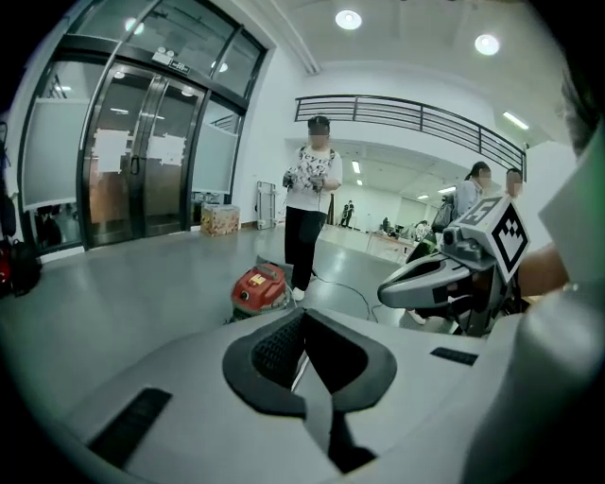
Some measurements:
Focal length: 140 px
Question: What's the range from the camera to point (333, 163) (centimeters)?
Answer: 117.5

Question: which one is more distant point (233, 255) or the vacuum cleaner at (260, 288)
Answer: point (233, 255)

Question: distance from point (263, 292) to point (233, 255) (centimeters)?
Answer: 135.4

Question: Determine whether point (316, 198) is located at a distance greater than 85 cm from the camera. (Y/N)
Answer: Y

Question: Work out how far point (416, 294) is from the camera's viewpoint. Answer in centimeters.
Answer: 12.2

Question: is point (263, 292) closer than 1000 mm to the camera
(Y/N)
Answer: Y

